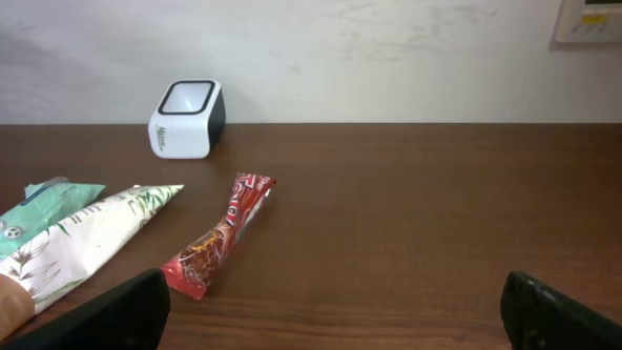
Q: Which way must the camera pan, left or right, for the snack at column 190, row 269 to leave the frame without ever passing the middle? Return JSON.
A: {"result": "right"}
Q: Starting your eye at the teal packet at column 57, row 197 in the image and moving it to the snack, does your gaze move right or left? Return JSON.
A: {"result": "right"}
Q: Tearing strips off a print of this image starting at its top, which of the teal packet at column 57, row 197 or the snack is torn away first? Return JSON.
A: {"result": "the teal packet"}
